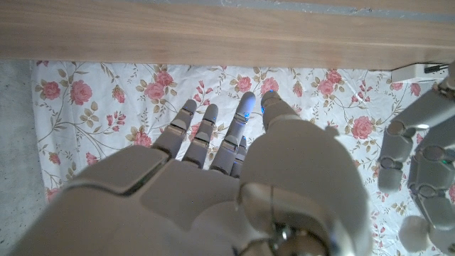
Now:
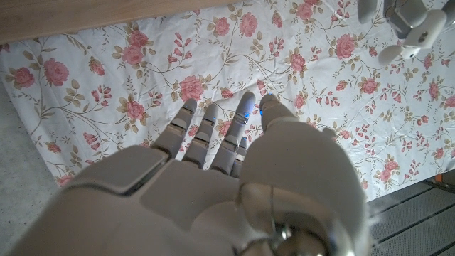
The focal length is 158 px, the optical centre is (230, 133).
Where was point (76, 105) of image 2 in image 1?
[89, 125]
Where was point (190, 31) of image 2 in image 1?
[214, 82]
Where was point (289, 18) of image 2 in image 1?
[310, 90]
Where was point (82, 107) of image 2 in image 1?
[93, 127]
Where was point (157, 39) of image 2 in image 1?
[181, 82]
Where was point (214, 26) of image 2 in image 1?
[237, 82]
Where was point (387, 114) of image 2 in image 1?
[400, 206]
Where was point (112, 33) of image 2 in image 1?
[142, 69]
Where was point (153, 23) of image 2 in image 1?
[181, 68]
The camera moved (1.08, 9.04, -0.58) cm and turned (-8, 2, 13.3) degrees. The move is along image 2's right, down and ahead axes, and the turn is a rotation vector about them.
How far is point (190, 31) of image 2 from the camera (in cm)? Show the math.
Match in image 1: (214, 82)
Lens distortion: small, but non-square pixels can throw off triangulation
Estimated depth ≈ 50.0 cm
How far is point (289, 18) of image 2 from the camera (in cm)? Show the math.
Match in image 1: (310, 90)
Lens distortion: small, but non-square pixels can throw off triangulation
Estimated depth ≈ 54.0 cm
